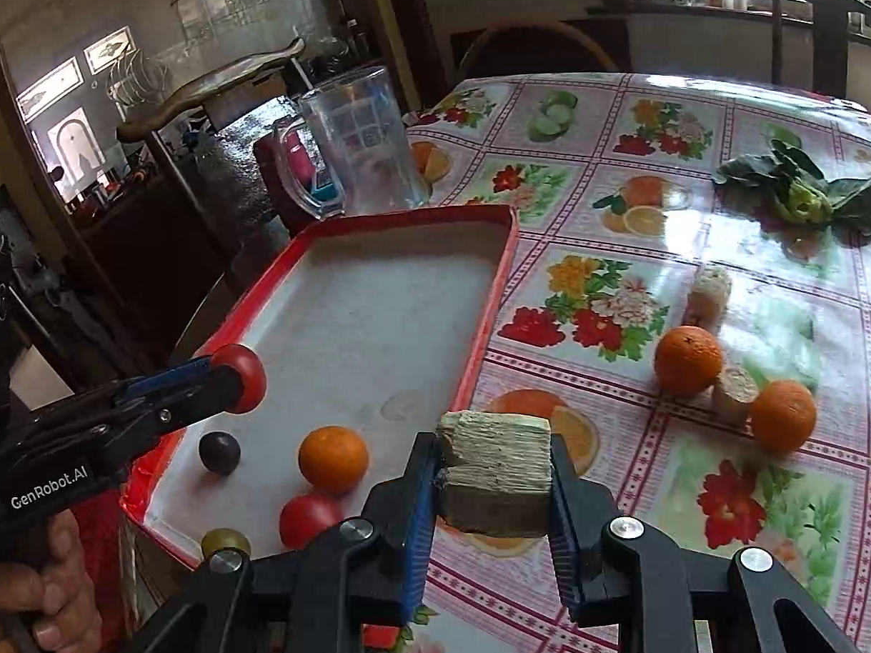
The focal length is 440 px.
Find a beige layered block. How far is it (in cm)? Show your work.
Position in the image: (496, 476)
Edges: (439, 474), (551, 474)
Span in the image = 551 - 439 = 112 px
Real span ≈ 2.7 cm
Depth = focal length * real span / span in the image = 440 * 2.7 / 112 = 10.6 cm
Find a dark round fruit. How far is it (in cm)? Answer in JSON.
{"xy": [219, 451], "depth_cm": 22.1}
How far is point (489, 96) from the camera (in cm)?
47.9
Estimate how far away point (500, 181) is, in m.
0.419
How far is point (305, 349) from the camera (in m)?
0.301
